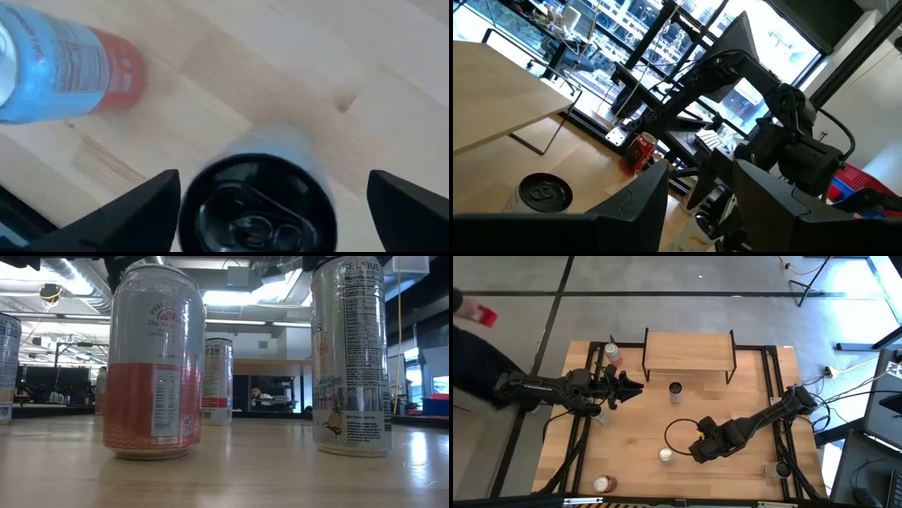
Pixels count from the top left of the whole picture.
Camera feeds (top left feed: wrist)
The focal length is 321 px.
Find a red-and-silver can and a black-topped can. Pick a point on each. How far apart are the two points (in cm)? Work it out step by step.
Red-and-silver can: pixel (31, 64), depth ≈ 15.5 cm
Black-topped can: pixel (257, 226), depth ≈ 10.7 cm
Difference across the image ≈ 12.8 cm
Depth difference = 15.5 − 10.7 = 4.8 cm
Distance = √(difference across the image² + depth difference²) = √(12.8² + 4.8²) = 13.7 cm
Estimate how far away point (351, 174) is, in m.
0.256
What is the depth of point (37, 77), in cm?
15.9
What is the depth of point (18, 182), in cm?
30.1
